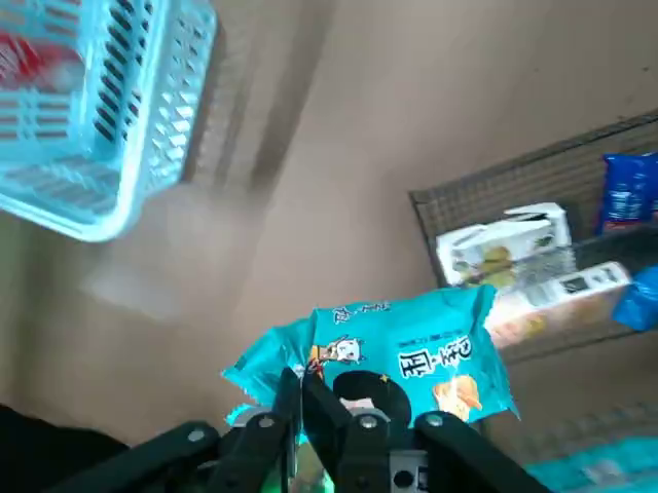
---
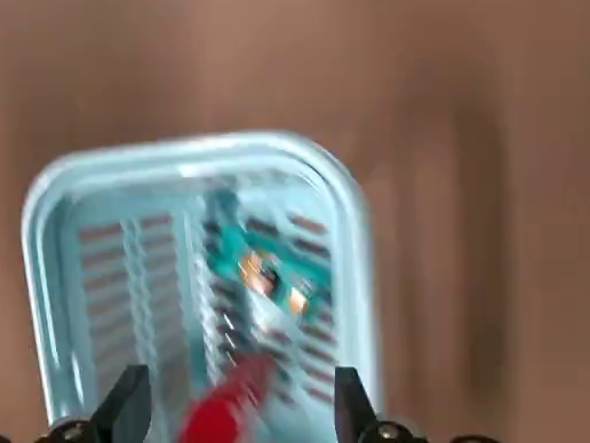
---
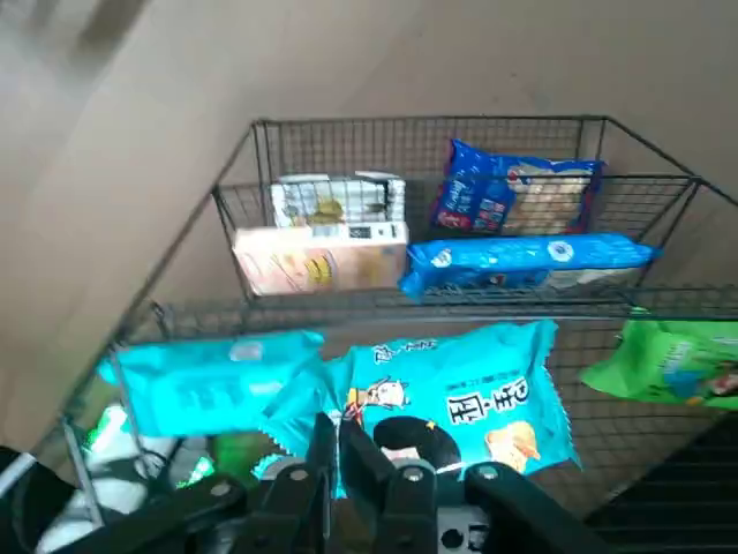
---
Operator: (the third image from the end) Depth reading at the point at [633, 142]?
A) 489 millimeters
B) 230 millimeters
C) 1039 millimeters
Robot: A)
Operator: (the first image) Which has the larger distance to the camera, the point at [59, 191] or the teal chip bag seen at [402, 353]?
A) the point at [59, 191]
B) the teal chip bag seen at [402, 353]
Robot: A)
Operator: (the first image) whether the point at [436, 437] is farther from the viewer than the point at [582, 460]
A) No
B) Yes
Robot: A)
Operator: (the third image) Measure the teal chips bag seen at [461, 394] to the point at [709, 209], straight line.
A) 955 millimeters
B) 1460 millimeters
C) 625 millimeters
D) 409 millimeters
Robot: C)
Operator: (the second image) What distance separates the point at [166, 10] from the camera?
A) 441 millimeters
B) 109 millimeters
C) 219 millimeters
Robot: A)
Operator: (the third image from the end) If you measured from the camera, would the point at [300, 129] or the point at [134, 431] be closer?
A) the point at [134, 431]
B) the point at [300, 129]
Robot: B)
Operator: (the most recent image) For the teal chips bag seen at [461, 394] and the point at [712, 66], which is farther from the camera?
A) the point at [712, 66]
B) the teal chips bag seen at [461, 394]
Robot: A)
